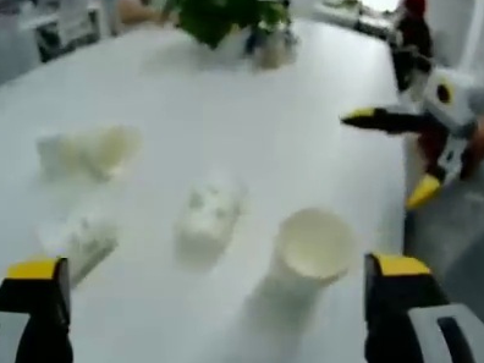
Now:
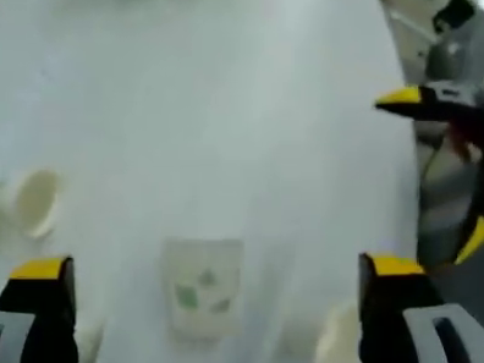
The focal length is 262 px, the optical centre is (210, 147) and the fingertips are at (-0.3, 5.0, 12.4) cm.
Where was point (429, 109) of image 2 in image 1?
[381, 119]
